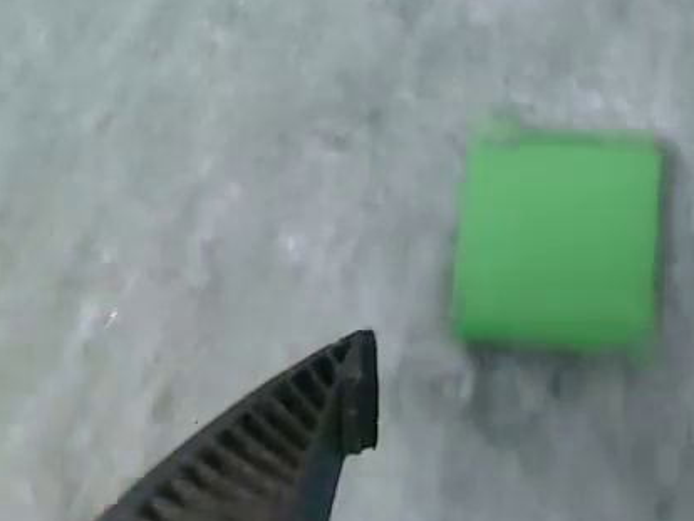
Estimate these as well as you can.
- Camera distance of the green square at (x=562, y=238)?
- 13.8 centimeters
- Let me know the depth of the point at (x=492, y=486).
- 14.1 centimeters
- Is the point at (x=636, y=185) less than 20 centimeters from the camera? Yes or no?
- yes
- At what distance from the camera does the point at (x=237, y=77) appear?
- 16.7 centimeters
- Which has the larger distance to the camera, the point at (x=124, y=278) or the point at (x=666, y=379)?
- the point at (x=124, y=278)
- Estimate the camera's range to the point at (x=136, y=133).
- 17.0 centimeters
